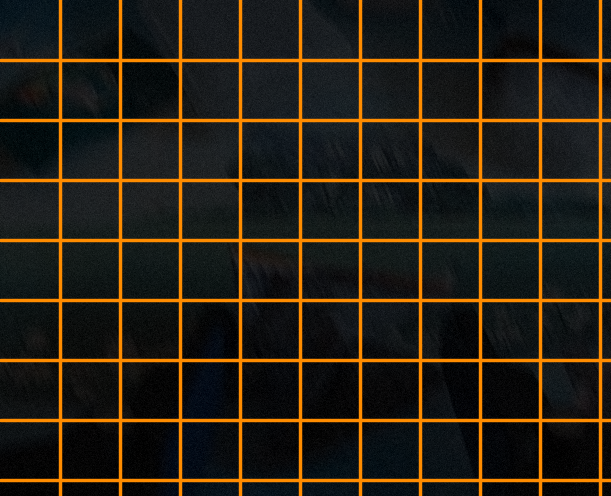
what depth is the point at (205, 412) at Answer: 0.095 m
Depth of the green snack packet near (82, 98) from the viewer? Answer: 0.181 m
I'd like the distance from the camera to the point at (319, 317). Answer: 0.115 m
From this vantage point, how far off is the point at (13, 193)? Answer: 0.167 m
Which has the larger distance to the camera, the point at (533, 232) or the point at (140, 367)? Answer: The point at (533, 232)
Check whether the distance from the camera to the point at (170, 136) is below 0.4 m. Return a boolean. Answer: True
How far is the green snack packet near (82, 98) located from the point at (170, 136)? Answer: 0.039 m
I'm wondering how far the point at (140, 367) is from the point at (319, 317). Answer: 0.055 m
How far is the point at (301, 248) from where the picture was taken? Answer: 0.165 m
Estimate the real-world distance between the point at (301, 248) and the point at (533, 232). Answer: 0.086 m
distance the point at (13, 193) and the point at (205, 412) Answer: 0.122 m
